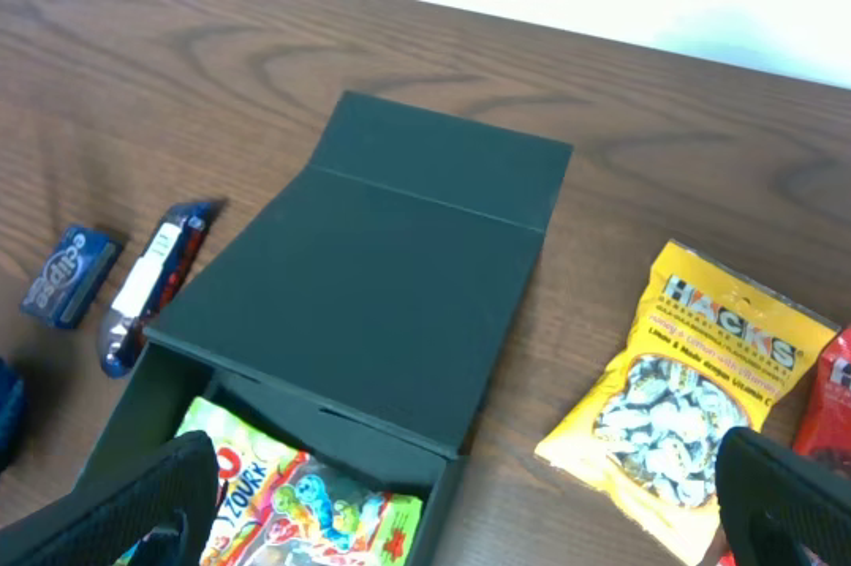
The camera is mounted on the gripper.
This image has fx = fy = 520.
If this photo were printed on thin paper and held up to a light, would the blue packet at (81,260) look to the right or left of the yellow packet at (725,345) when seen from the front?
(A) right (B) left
(B)
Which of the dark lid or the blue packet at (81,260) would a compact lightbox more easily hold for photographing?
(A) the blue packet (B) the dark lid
(A)
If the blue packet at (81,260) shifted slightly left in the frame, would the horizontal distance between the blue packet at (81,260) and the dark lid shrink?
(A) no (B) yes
(A)
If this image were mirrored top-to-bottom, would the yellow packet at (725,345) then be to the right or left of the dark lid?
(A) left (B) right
(B)
